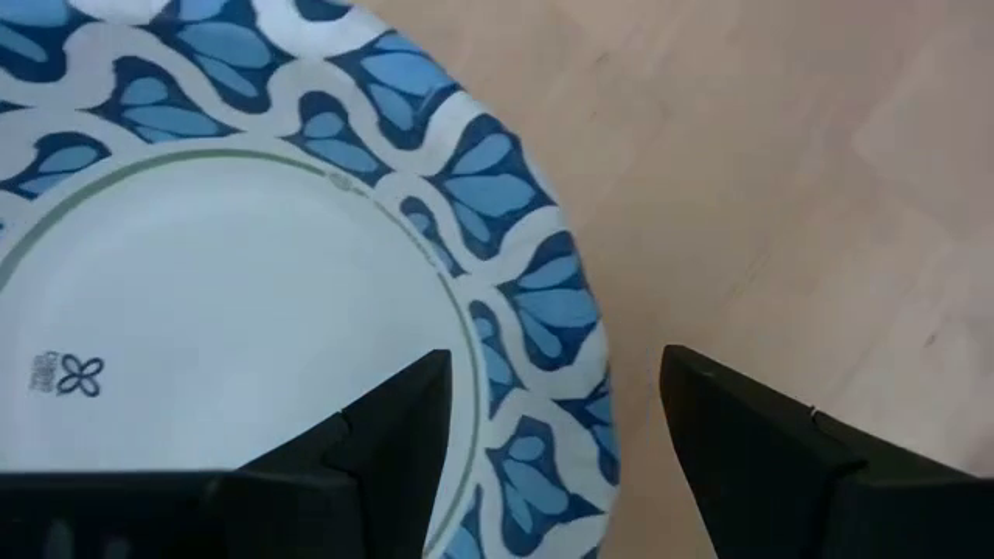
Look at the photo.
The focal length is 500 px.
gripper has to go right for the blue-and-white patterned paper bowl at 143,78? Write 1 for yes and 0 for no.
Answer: 0
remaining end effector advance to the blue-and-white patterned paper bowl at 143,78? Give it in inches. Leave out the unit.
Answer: 0.7
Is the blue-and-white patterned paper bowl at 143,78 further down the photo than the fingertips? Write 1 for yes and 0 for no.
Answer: 0
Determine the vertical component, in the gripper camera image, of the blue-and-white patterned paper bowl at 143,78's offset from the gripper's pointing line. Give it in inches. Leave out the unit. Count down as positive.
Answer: -2.4
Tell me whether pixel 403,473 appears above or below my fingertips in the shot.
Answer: below
